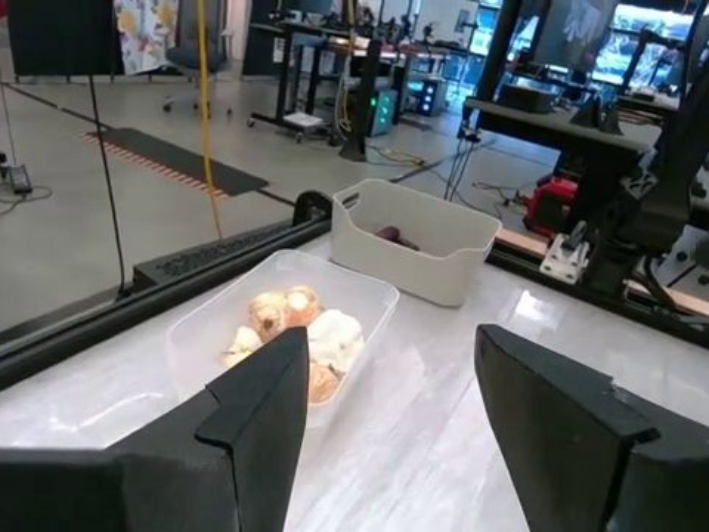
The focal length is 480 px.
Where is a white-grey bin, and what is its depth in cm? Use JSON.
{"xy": [451, 231], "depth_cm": 65.1}
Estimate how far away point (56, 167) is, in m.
2.943
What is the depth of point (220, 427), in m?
0.062
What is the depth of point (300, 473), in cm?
32.7
